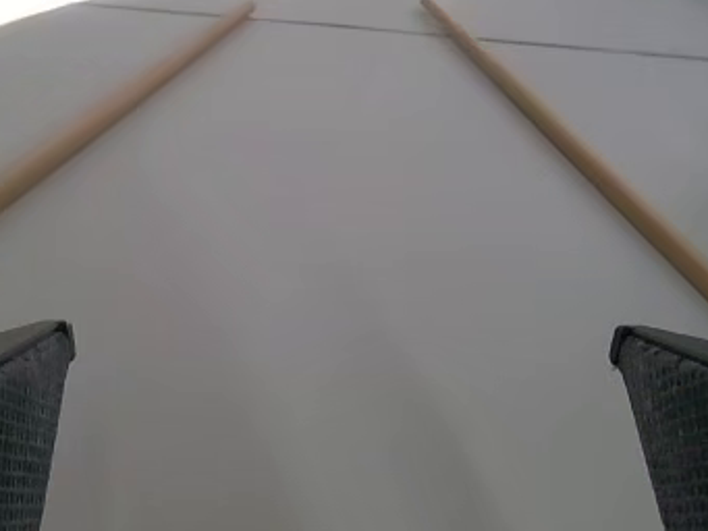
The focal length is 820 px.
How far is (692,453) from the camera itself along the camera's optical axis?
88 mm

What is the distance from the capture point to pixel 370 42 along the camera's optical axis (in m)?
0.280

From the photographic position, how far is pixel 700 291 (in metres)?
0.232

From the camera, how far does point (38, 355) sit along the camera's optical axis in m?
0.088

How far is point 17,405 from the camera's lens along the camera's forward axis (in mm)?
80

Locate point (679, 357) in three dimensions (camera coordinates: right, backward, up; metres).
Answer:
(0.034, -0.091, -0.010)

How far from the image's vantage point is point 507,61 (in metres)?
0.295

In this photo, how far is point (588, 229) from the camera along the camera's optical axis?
0.239m

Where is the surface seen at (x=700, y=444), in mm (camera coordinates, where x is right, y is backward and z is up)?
(35, -86, -18)

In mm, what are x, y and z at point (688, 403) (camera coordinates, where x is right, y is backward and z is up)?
(35, -89, -14)

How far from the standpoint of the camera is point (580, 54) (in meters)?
0.312

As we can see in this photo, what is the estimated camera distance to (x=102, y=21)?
0.802 ft
